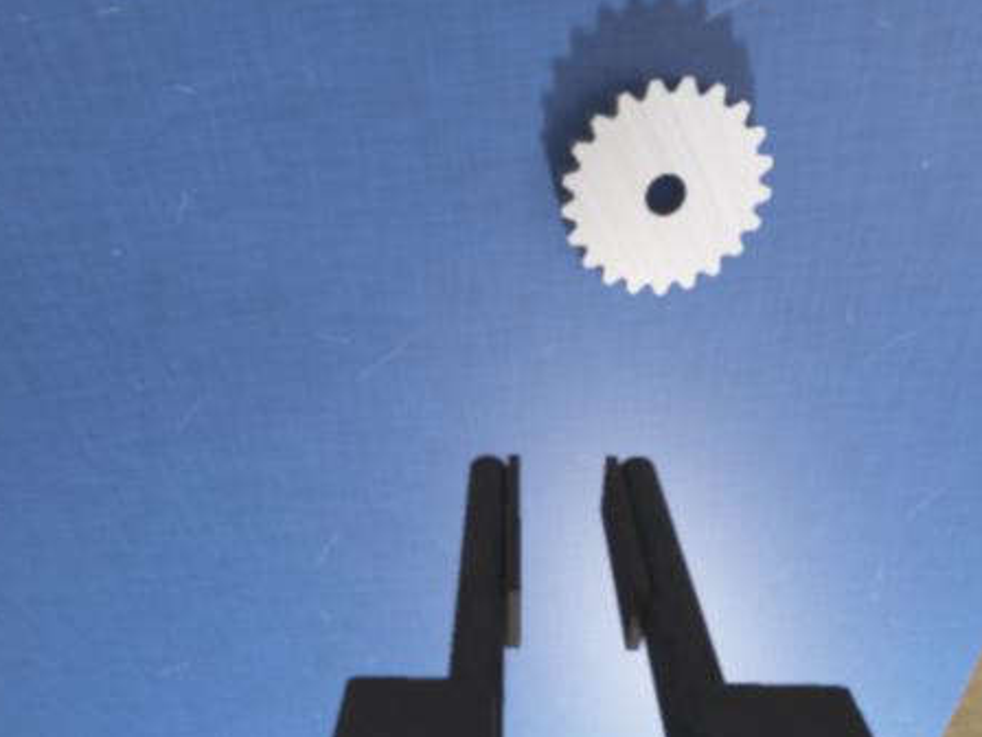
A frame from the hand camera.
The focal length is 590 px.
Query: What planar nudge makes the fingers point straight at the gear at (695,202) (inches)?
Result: 1.4 inches to the right, 1.6 inches up
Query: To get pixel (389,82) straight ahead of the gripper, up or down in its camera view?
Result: up
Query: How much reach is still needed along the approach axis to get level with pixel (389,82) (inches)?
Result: 2.9 inches
